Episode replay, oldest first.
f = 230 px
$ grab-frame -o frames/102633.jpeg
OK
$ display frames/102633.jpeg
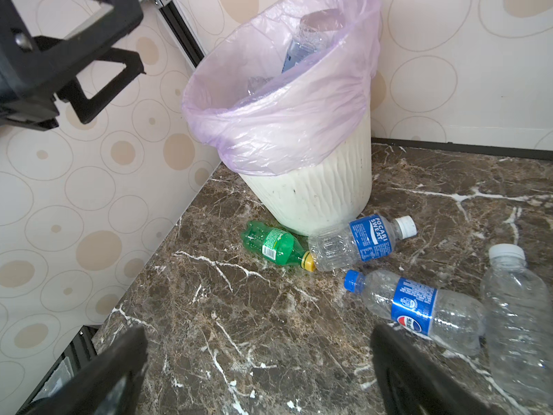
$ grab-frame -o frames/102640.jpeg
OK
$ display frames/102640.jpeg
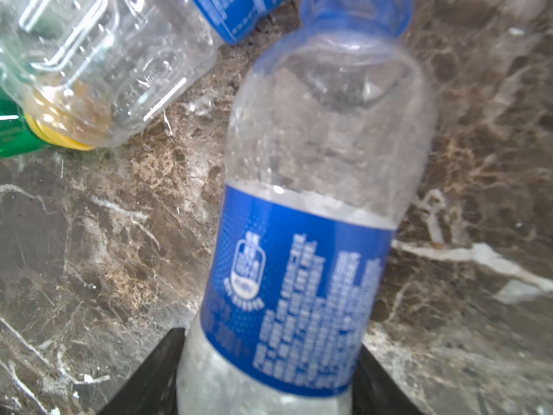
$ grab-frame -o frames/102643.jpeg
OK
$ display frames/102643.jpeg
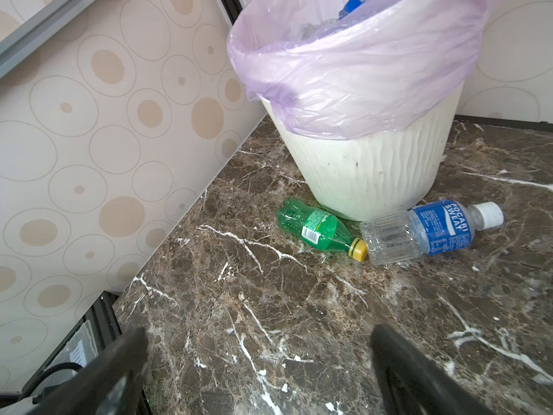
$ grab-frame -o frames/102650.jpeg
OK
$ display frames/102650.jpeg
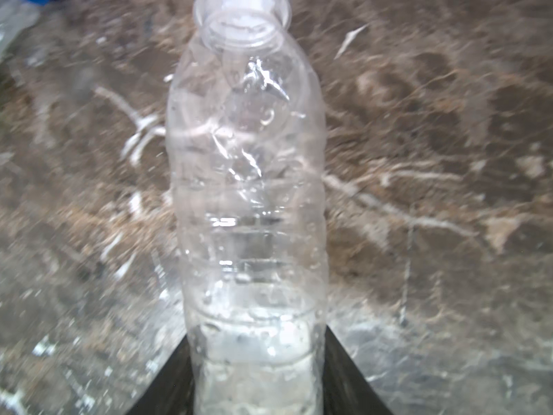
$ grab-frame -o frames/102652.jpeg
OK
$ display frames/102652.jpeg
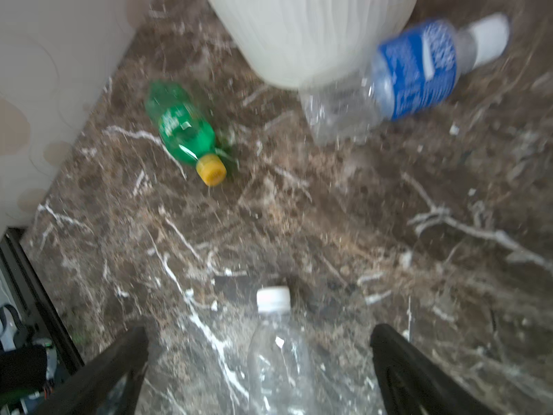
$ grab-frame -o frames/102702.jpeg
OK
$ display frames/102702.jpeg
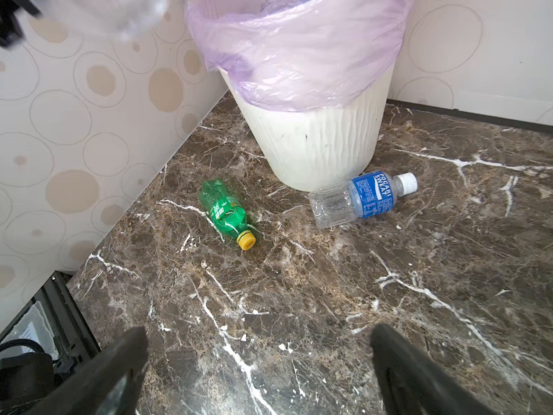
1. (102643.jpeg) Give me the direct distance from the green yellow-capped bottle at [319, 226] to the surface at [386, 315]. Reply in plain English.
Estimated: 14.6 cm.
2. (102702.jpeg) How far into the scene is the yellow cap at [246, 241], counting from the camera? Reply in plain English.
Roughly 40.2 cm.
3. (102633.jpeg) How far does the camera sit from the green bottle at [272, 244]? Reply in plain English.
Looks like 42.6 cm.
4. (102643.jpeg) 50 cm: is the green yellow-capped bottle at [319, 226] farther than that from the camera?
No.
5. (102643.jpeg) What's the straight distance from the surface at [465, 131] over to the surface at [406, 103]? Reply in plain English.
Approximately 31.4 cm.
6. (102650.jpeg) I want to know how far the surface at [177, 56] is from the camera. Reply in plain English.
The camera is 13.3 cm from the surface at [177, 56].
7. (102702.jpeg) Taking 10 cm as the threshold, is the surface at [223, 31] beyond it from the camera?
Yes.
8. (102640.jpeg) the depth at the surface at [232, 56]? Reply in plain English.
11.3 cm from the camera.
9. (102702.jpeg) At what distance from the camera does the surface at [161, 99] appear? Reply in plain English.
60.6 cm or so.
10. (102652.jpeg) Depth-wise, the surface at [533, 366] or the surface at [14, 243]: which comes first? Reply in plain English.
It's the surface at [533, 366].
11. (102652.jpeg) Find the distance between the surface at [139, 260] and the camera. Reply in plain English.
31.7 cm or so.
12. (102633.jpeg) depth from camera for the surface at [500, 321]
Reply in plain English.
About 28.0 cm from the camera.
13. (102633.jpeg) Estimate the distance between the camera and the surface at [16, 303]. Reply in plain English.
47.5 cm from the camera.
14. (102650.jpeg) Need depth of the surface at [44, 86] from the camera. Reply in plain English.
I'd estimate 15.0 cm.
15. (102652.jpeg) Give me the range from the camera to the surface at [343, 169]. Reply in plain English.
Estimated at 25.4 cm.
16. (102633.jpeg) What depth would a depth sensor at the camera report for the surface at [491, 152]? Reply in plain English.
The camera is 44.1 cm from the surface at [491, 152].
